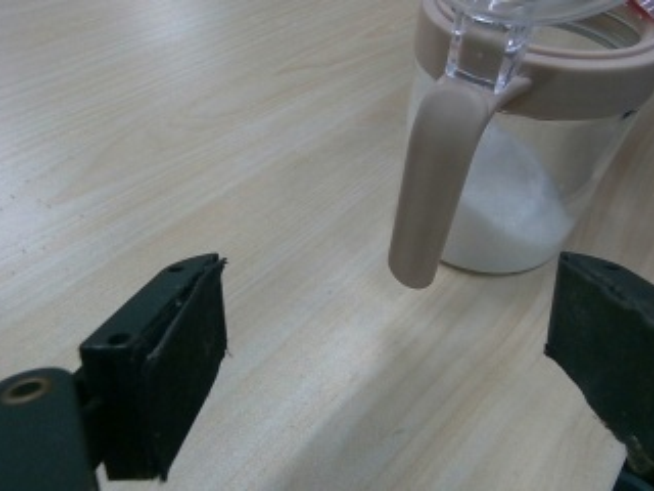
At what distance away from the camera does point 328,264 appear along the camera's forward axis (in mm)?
188

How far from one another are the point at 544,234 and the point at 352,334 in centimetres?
8.6

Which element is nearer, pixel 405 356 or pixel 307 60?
pixel 405 356

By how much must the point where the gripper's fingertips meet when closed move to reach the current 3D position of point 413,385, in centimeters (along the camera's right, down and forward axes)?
(1.3, 4.2, 3.9)

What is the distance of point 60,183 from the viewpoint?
0.220 metres

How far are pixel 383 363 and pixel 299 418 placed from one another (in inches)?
1.37

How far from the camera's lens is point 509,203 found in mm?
156

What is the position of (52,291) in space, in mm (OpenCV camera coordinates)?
(-106, 18, 177)

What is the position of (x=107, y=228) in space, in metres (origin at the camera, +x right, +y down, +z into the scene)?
(-0.096, -0.008, 0.200)

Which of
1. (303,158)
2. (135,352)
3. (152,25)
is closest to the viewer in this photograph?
(135,352)

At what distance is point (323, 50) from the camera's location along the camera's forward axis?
32.4 centimetres

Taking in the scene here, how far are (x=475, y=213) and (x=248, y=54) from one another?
229mm

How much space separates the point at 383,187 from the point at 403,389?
0.348 ft

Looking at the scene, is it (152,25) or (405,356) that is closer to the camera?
(405,356)

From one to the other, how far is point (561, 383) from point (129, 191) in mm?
203

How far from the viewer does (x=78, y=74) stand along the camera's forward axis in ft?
0.960

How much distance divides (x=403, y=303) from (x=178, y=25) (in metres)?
0.300

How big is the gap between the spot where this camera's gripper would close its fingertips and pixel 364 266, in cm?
7.5

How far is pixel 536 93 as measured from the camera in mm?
118

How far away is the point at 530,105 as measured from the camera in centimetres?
12.1

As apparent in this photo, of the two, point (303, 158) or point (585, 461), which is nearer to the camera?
point (585, 461)

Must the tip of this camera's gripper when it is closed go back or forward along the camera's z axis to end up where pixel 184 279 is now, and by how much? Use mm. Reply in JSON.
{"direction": "back", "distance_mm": 28}

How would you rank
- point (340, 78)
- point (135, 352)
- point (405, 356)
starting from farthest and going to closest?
point (340, 78)
point (405, 356)
point (135, 352)

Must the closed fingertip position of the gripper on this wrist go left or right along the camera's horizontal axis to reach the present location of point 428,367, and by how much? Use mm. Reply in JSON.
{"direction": "right", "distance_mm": 19}

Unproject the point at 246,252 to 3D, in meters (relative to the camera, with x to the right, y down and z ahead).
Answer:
(-0.034, 0.003, 0.191)

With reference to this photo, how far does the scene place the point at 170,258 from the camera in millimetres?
188

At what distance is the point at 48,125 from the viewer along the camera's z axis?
25.3 cm
